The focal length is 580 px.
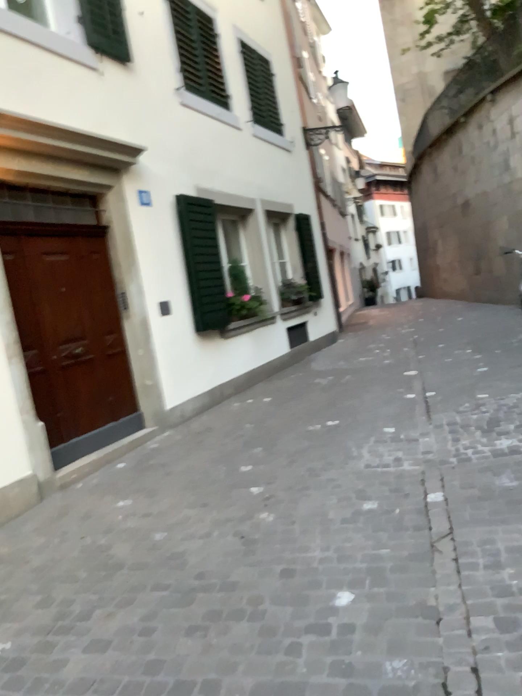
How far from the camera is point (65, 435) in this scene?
187 inches

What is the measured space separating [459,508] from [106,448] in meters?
3.04

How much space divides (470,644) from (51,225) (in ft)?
13.7

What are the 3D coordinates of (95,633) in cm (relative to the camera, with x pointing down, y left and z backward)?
(121, 68, -241)

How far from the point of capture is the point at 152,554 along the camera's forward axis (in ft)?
9.98

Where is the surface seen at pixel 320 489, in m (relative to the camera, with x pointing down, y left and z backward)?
(0.94, -0.38, -3.66)

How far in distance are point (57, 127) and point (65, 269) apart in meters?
1.11

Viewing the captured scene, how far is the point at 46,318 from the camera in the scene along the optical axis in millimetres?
4641

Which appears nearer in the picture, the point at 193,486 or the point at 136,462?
the point at 193,486

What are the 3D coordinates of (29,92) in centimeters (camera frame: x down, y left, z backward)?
(-189, 175, -443)

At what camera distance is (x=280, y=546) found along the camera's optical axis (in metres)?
2.95

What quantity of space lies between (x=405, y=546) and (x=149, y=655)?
1.27 metres

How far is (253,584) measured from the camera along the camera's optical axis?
262 cm

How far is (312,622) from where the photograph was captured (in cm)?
229

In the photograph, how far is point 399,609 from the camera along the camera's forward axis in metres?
2.29

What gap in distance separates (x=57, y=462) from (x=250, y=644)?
113 inches

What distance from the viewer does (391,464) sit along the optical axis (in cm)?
392

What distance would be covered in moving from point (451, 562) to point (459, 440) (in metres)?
1.68

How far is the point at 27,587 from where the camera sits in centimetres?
289
